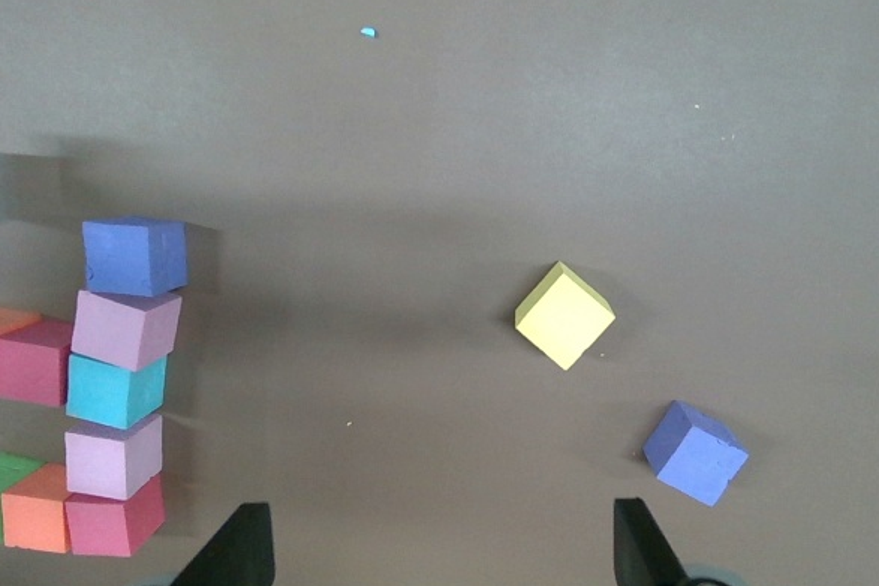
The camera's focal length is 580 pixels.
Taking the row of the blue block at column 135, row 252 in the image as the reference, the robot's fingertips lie below it.
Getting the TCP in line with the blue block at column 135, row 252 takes 11.2 inches to the left and 2.3 inches up.
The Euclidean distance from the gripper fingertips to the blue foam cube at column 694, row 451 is 15.7 inches.
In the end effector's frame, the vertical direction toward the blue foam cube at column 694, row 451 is down.
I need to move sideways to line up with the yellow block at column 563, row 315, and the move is 3.2 inches to the right.
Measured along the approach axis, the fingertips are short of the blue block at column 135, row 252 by 13.5 inches.
